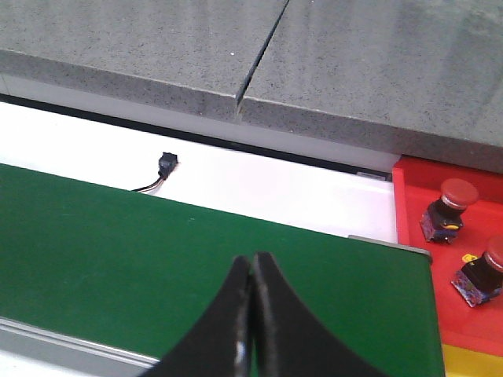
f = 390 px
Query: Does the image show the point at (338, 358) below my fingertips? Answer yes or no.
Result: Yes.
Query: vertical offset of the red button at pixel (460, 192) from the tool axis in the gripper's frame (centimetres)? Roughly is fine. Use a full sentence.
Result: For the arm to point straight at the red button at pixel (460, 192), its up/down shift in the gripper frame is 9 centimetres down.
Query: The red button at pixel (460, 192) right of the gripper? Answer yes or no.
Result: Yes.
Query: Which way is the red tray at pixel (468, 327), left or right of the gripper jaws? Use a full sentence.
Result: The red tray at pixel (468, 327) is positioned to the gripper's right.
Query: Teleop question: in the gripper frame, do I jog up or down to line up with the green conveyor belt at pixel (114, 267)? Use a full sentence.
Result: To aim directly at the green conveyor belt at pixel (114, 267), the end effector must shift, in its own frame, down.
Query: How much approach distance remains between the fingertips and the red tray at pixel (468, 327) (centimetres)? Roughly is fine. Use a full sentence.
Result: Only counting the approach direction, the red tray at pixel (468, 327) is forward of the fingertip plane by 21 centimetres.
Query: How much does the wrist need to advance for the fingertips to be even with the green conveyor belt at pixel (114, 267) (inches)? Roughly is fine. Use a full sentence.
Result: The forward offset of the green conveyor belt at pixel (114, 267) from the gripper's fingertips along the tool axis is 7 inches.
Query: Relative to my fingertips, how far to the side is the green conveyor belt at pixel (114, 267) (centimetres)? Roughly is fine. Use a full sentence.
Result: Taken left-right from the claw, the green conveyor belt at pixel (114, 267) is located 12 centimetres to the left.
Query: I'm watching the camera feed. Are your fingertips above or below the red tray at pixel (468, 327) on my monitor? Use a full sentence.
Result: In the shot, the fingertips are above the red tray at pixel (468, 327).
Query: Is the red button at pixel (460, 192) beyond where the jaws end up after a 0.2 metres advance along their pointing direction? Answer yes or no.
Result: Yes.
